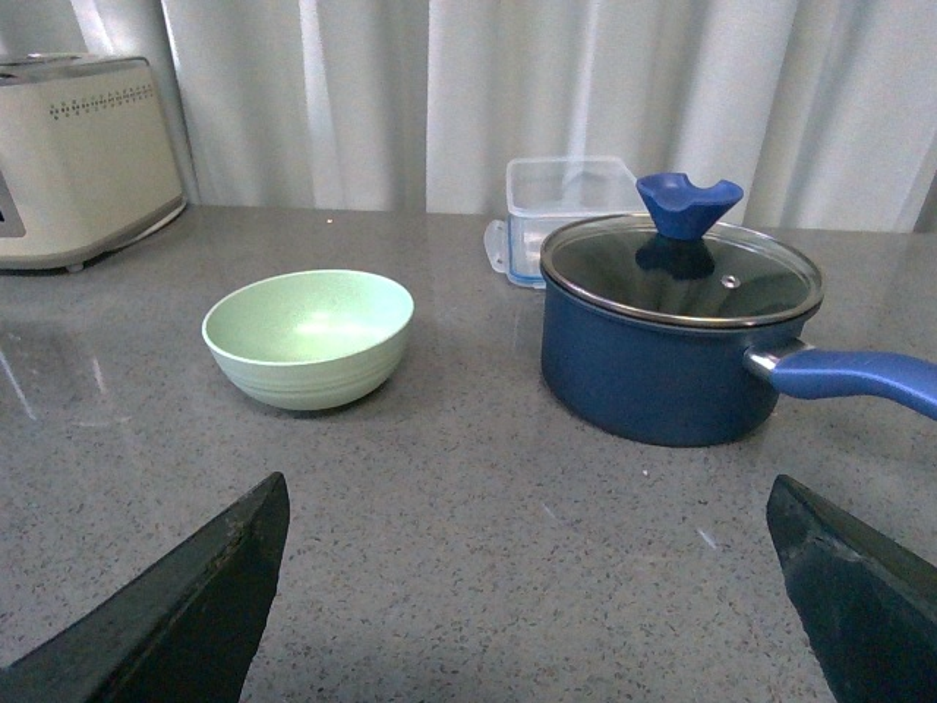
If the picture were rotated 90 degrees clockwise, would the blue knob at column 684, row 211 appear above or below the cream appliance at column 90, row 175?
Below.

If a spotlight crossed the photo starting at the right edge, would it light the blue knob at column 684, row 211 before or after lighting the centre?
Before.

If this photo were printed on thin paper, held up to a light and viewed from the back, on which side would the cream appliance at column 90, row 175 be: right or left?
Right.

Pulled directly away from the camera, would the blue knob at column 684, row 211 lead the way ahead of the cream appliance at column 90, row 175?
No.

If air were blown at the green bowl at column 308, row 340 from the photo's middle outward, which way would the green bowl at column 308, row 340 be pushed, left or right?
Left.

